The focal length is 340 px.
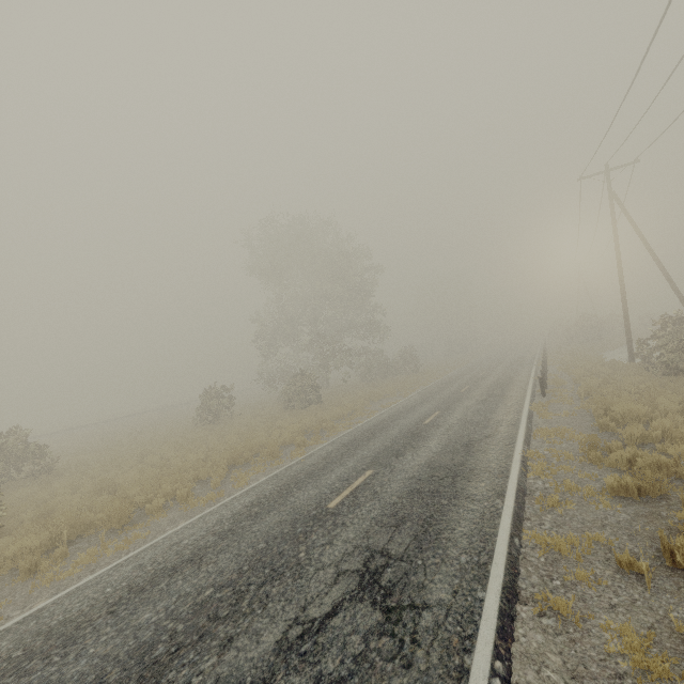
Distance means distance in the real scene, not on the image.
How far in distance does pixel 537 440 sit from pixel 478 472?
3392mm

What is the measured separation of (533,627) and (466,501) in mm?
3019

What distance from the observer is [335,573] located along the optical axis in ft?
17.7

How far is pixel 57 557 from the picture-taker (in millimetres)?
8023

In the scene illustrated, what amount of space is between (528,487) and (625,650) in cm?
412

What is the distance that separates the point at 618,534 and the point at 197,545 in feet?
25.5

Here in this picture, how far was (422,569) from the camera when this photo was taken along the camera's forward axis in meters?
5.23

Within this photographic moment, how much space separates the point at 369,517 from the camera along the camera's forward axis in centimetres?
701

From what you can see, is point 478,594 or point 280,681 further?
point 478,594

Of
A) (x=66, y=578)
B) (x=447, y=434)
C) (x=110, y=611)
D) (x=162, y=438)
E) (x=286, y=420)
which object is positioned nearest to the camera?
(x=110, y=611)

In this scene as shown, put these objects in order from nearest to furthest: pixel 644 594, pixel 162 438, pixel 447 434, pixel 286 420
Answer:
pixel 644 594
pixel 447 434
pixel 286 420
pixel 162 438

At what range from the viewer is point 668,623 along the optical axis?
12.8 ft

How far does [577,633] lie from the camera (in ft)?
13.1

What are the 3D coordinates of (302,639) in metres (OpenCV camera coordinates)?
(-0.48, 3.68, 4.23)

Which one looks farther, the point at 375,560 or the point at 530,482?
the point at 530,482

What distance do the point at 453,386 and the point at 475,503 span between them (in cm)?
1716

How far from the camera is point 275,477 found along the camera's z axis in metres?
10.9

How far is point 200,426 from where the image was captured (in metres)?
25.7

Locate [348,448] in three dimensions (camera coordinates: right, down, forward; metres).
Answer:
(0.26, 3.90, 12.55)

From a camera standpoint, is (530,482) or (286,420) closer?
(530,482)

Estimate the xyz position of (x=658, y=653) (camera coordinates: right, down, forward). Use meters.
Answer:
(3.33, 3.28, 3.60)
